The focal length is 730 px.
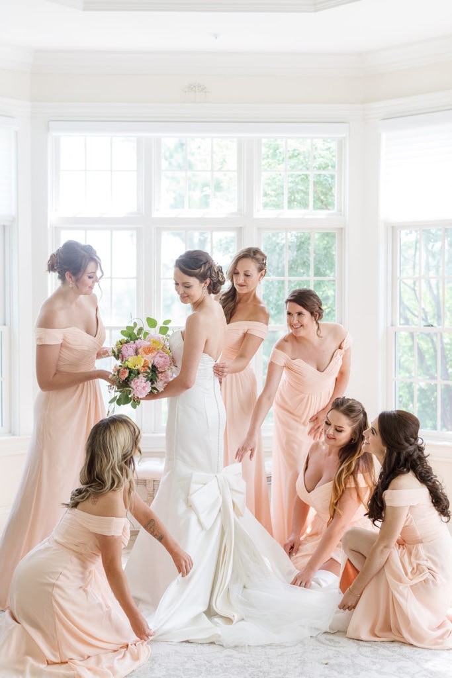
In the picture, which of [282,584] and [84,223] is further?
[84,223]

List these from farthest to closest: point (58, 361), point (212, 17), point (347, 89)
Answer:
point (347, 89), point (212, 17), point (58, 361)

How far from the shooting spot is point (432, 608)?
10.6 feet

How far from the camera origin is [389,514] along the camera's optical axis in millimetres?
3230

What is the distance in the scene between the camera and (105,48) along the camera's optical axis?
17.3 feet

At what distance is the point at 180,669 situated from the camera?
2984mm

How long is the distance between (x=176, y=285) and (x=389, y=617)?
1.85 metres

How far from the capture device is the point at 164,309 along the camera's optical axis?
18.7 feet

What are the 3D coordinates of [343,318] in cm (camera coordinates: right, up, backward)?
(90, 15, -562)

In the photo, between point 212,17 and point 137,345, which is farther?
point 212,17

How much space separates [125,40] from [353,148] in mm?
1826

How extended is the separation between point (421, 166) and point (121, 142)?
2.26m

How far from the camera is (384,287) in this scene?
5547 mm

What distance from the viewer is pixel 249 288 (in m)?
4.39

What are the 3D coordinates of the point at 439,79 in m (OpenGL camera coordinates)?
(1.50, 1.82, -5.15)

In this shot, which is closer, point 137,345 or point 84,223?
point 137,345

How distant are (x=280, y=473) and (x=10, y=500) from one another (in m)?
2.08

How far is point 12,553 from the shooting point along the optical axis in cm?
380

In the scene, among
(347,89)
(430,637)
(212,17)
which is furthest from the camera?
(347,89)

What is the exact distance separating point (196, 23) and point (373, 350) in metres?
2.60

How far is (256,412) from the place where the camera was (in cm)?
421

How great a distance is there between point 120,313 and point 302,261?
4.84 feet

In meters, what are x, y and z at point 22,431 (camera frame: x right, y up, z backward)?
(-1.49, -0.68, -5.36)
